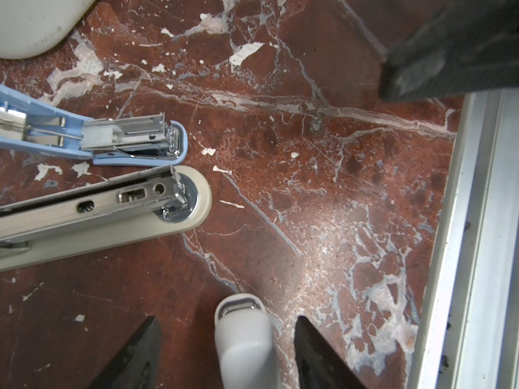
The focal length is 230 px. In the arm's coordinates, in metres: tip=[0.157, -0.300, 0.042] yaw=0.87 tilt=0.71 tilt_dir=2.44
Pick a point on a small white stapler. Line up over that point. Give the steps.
Small white stapler: pixel (245, 345)
Going straight down, the gripper lands at: (225, 331)
Error right in the picture ≈ 0.008 m
Error up in the picture ≈ -0.003 m
Picture right, in the arm's axes = (cos(yaw), sin(yaw)) = (cos(0.87), sin(0.87)) = (0.645, 0.764)
Picture up, in the arm's axes = (-sin(yaw), cos(yaw)) = (-0.764, 0.645)
Move = error right × picture right + error up × picture up = 0.008 × (0.645, 0.764) + (-0.003) × (-0.764, 0.645) = (0.007, 0.004) m
Goal = tip + move = (0.157, -0.300) + (0.007, 0.004) = (0.164, -0.296) m
Distance to move = √(0.007² + 0.004²) = 0.008 m
Already lined up (within 0.02 m)? 0.008 < 0.02, so yes
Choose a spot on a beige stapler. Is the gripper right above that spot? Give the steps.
Beige stapler: pixel (62, 223)
Going straight down, the gripper lands at: (225, 331)
Error right in the picture ≈ -0.079 m
Error up in the picture ≈ 0.044 m
Picture right, in the arm's axes = (cos(yaw), sin(yaw)) = (cos(0.87), sin(0.87)) = (0.645, 0.764)
Picture up, in the arm's axes = (-sin(yaw), cos(yaw)) = (-0.764, 0.645)
Move = error right × picture right + error up × picture up = -0.079 × (0.645, 0.764) + 0.044 × (-0.764, 0.645) = (-0.085, -0.032) m
Goal = tip + move = (0.157, -0.300) + (-0.085, -0.032) = (0.072, -0.332) m
Distance to move = √((-0.085)² + (-0.032)²) = 0.091 m
Lined up (within 0.02 m)? 0.091 ≥ 0.02, so no
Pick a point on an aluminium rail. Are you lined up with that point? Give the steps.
Aluminium rail: pixel (481, 244)
Going straight down, the gripper lands at: (225, 331)
Error right in the picture ≈ 0.155 m
Error up in the picture ≈ 0.034 m
Picture right, in the arm's axes = (cos(yaw), sin(yaw)) = (cos(0.87), sin(0.87)) = (0.645, 0.764)
Picture up, in the arm's axes = (-sin(yaw), cos(yaw)) = (-0.764, 0.645)
Move = error right × picture right + error up × picture up = 0.155 × (0.645, 0.764) + 0.034 × (-0.764, 0.645) = (0.074, 0.140) m
Goal = tip + move = (0.157, -0.300) + (0.074, 0.140) = (0.231, -0.160) m
Distance to move = √(0.074² + 0.140²) = 0.158 m
Lined up (within 0.02 m)? 0.158 ≥ 0.02, so no
